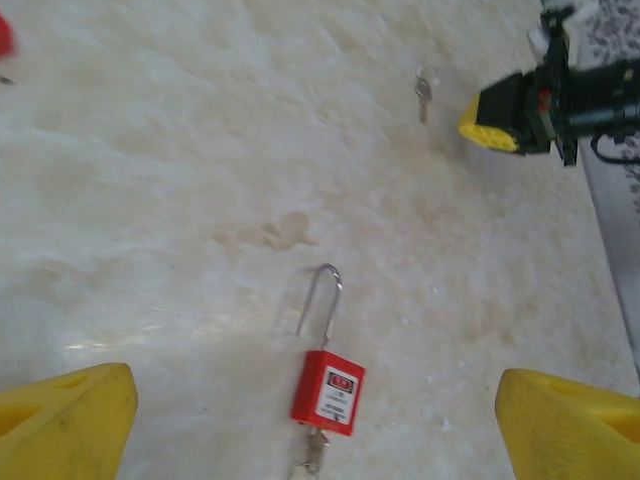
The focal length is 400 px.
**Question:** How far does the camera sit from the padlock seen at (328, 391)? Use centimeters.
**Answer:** Maybe 25.1 cm.

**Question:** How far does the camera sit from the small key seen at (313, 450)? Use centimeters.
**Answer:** Maybe 25.5 cm.

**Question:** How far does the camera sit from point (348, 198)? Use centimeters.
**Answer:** Maybe 32.4 cm.

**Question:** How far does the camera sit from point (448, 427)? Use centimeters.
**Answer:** Maybe 33.9 cm.

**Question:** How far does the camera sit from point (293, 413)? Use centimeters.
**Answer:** Maybe 25.1 cm.

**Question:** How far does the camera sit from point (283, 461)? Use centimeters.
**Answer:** Maybe 24.6 cm.

